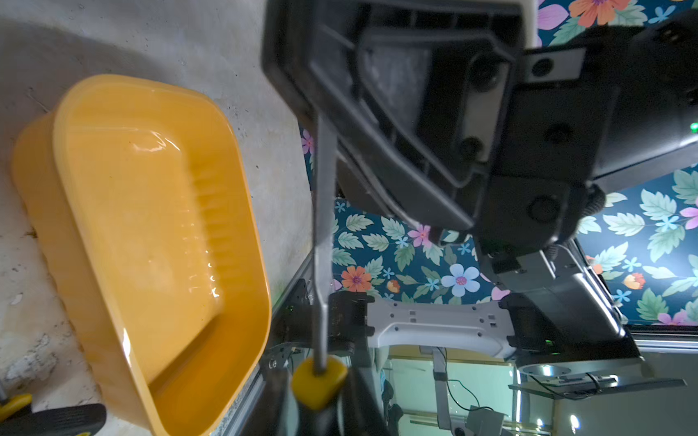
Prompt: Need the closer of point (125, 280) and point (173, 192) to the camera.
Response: point (125, 280)

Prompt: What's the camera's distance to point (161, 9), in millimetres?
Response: about 270 mm

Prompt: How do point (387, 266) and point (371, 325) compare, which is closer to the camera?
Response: point (371, 325)

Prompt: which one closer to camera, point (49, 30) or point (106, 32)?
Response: point (49, 30)

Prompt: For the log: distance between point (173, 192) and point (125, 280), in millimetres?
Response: about 91 mm

